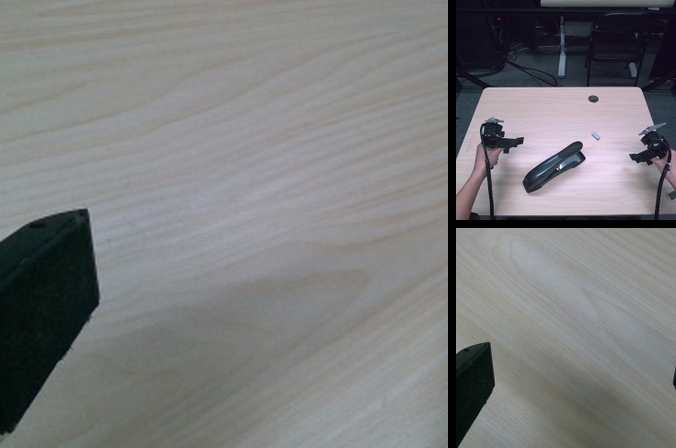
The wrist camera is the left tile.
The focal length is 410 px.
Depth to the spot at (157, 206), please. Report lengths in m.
About 0.183 m
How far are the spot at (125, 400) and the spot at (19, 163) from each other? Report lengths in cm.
About 10.8 cm
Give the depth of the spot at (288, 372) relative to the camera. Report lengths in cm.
About 16.3 cm
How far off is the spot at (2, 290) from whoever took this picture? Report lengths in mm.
About 67 mm
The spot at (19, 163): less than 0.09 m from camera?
No
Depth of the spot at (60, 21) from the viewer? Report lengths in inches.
About 8.5 in
